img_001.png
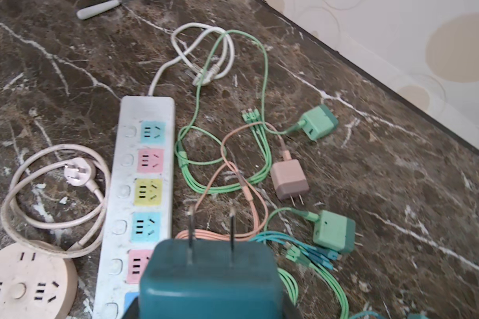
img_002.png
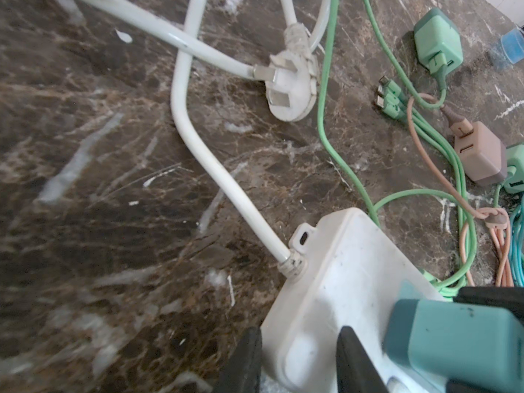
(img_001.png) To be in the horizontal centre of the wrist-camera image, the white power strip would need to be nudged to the right.
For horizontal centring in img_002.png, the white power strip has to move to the left.
